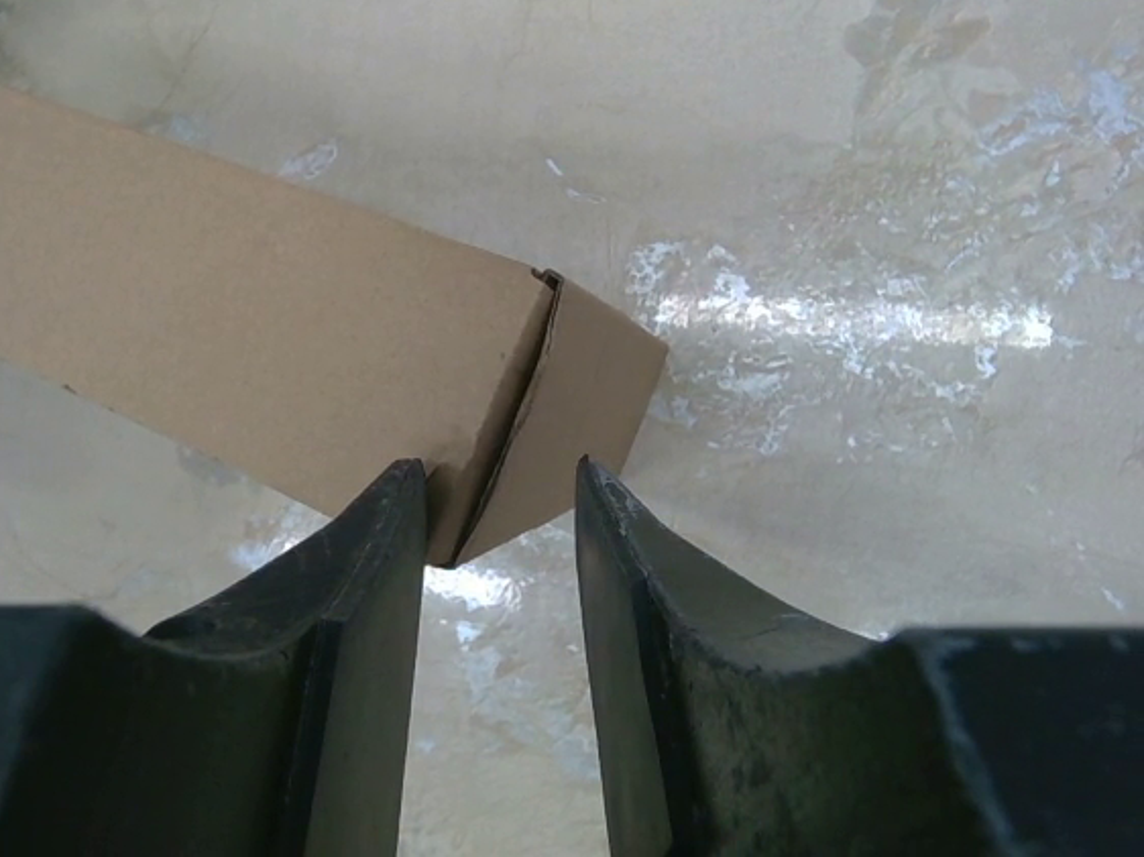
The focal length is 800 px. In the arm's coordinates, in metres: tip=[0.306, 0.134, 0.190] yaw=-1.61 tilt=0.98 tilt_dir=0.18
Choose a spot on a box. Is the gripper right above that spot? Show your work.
Box: pixel (300, 336)
Going straight down, the gripper lands at: (517, 474)
Offset right in the image: about -0.042 m
Offset up in the image: about 0.027 m
Image right, in the arm's axes = (cos(yaw), sin(yaw)) = (cos(-1.61), sin(-1.61)) = (-0.039, -0.999)
Image up, in the arm's axes = (-sin(yaw), cos(yaw)) = (0.999, -0.039)
Move = offset right * image right + offset up * image up = -0.042 * (-0.039, -0.999) + 0.027 * (0.999, -0.039) = (0.029, 0.041) m
Goal = tip + move = (0.306, 0.134) + (0.029, 0.041) = (0.335, 0.175) m
Length of the move = sqrt(0.029^2 + 0.041^2) = 0.050 m
Lined up (within 0.02 m)? 0.050 >= 0.02, so no
